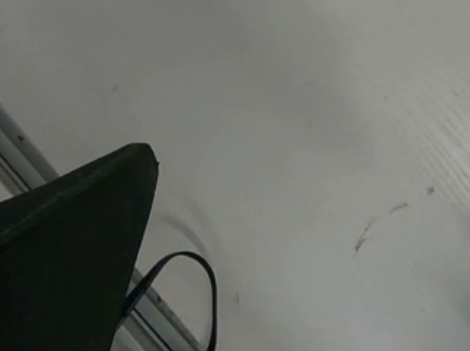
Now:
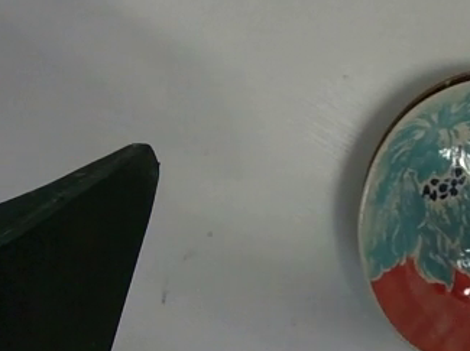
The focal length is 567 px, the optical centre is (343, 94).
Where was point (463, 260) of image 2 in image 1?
out of view
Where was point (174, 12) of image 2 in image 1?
out of view
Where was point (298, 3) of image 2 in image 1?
out of view
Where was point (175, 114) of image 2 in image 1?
[434, 38]
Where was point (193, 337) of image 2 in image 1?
[376, 301]
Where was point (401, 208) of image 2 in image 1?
out of view
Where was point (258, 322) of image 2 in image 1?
[454, 312]
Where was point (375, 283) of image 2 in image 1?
out of view
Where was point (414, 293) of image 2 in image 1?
out of view
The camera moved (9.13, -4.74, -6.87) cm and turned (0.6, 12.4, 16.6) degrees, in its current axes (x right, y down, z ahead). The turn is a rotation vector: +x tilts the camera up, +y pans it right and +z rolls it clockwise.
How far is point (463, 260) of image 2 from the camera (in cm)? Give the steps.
In image 1: out of view, so can't triangulate
Depth by eye: about 42.0 cm
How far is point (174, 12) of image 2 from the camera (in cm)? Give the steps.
In image 1: out of view, so can't triangulate
Depth by eye: about 40.7 cm
